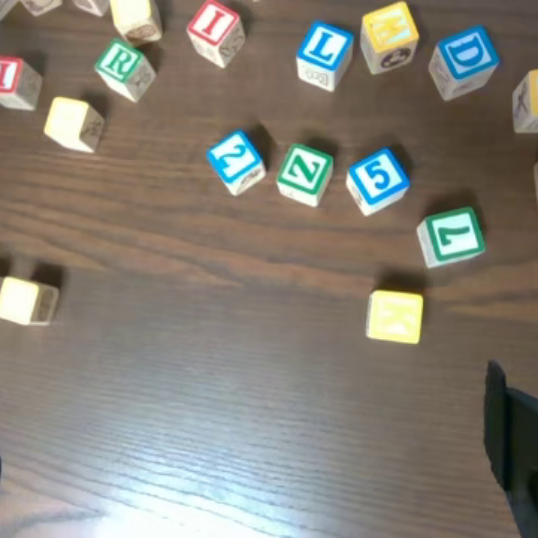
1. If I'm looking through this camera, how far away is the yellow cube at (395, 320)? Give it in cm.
30.5cm
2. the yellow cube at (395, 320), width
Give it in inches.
1.2in
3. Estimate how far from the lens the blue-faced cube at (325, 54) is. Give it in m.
0.335m
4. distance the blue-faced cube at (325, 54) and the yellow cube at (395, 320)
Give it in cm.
18.7cm
